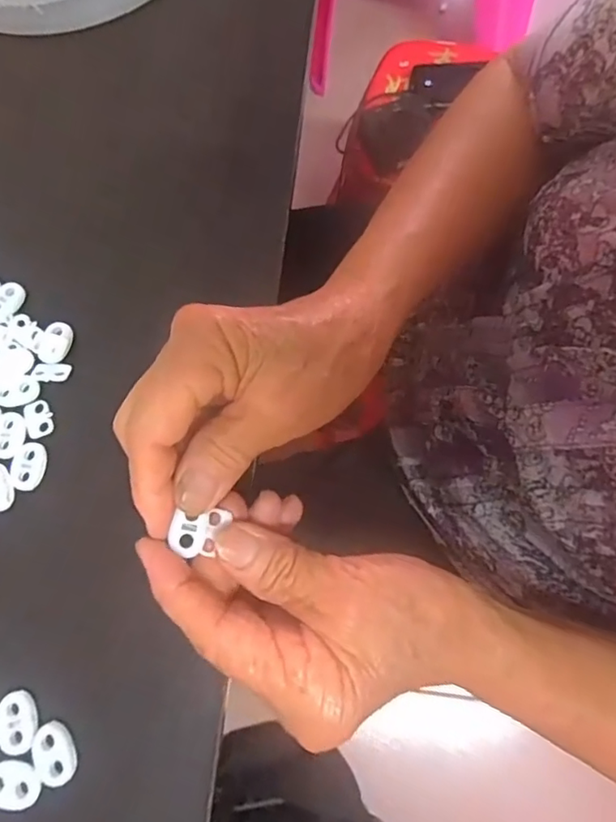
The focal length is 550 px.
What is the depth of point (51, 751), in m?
0.223
